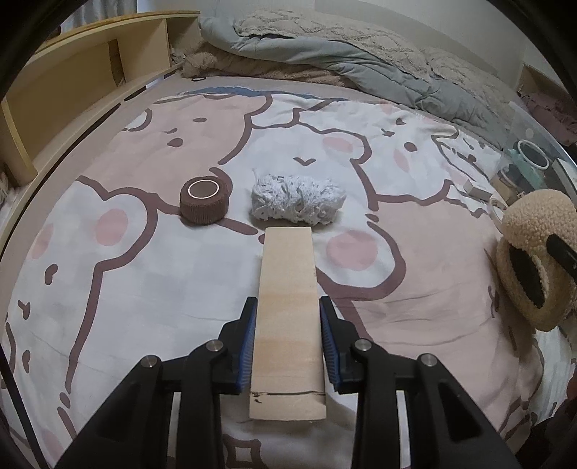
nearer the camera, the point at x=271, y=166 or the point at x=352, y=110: point at x=271, y=166
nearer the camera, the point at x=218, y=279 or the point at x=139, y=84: point at x=218, y=279
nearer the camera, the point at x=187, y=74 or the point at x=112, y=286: point at x=112, y=286
